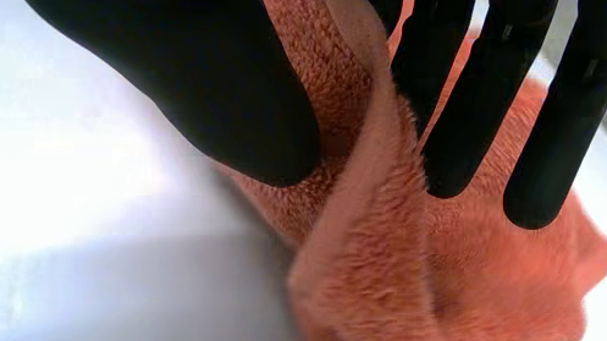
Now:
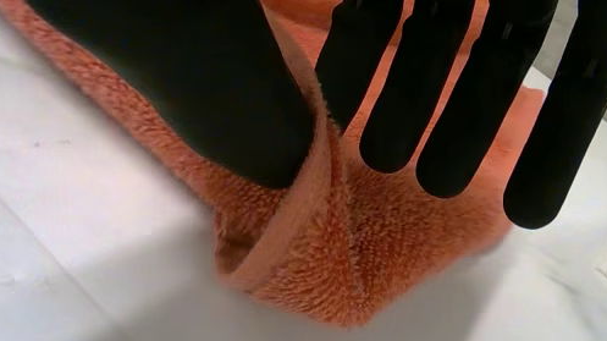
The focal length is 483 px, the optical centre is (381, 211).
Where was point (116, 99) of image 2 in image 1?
out of view
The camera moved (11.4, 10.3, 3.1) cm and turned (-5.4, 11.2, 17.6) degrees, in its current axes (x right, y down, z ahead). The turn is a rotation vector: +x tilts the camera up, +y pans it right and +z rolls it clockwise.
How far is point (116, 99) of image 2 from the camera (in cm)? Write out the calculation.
In image 1: out of view, so can't triangulate
Depth by eye ≈ 15.5 cm
